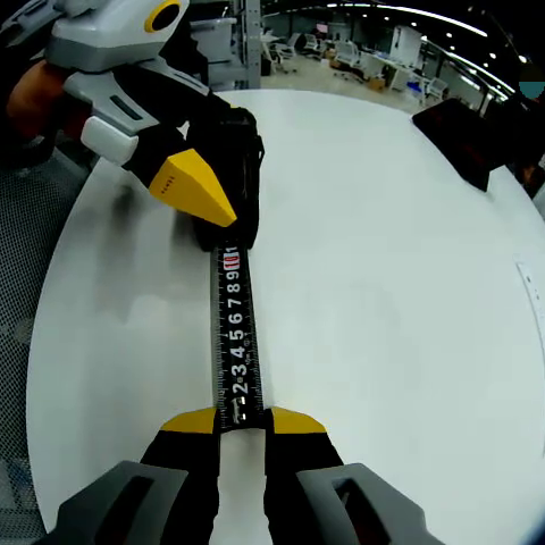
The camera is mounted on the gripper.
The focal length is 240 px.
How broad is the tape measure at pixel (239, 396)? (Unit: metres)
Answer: 0.02 meters or so.
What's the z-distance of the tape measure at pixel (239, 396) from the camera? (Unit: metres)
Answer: Its depth is about 0.11 meters.
